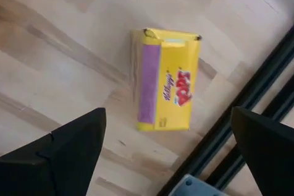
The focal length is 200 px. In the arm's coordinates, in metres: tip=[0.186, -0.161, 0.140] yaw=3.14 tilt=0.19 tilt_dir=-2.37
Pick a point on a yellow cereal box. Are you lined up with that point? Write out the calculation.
Yellow cereal box: at (165, 80)
Where the gripper would land: (164, 103)
Gap right in the picture ≈ 0.001 m
Gap up in the picture ≈ 0.016 m
Picture right, in the arm's axes = (cos(yaw), sin(yaw)) = (cos(3.14), sin(3.14)) = (-1.000, 0.002)
Picture up, in the arm's axes = (-sin(yaw), cos(yaw)) = (-0.002, -1.000)
Move = gap right × picture right + gap up × picture up = 0.001 × (-1.000, 0.002) + 0.016 × (-0.002, -1.000) = (-0.001, -0.016) m
Target = tip + move = (0.186, -0.161) + (-0.001, -0.016) = (0.185, -0.177) m
Distance to move = √((-0.001)² + (-0.016)²) = 0.016 m
Lined up (within 0.02 m)? 0.016 < 0.02, so yes
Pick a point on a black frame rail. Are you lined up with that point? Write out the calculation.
Black frame rail: at (279, 66)
Where the gripper would land: (164, 103)
Gap right in the picture ≈ 0.181 m
Gap up in the picture ≈ 0.005 m
Picture right, in the arm's axes = (cos(yaw), sin(yaw)) = (cos(3.14), sin(3.14)) = (-1.000, 0.002)
Picture up, in the arm's axes = (-sin(yaw), cos(yaw)) = (-0.002, -1.000)
Move = gap right × picture right + gap up × picture up = 0.181 × (-1.000, 0.002) + 0.005 × (-0.002, -1.000) = (-0.181, -0.005) m
Target = tip + move = (0.186, -0.161) + (-0.181, -0.005) = (0.005, -0.166) m
Distance to move = √((-0.181)² + (-0.005)²) = 0.181 m
Lined up (within 0.02 m)? 0.181 ≥ 0.02, so no
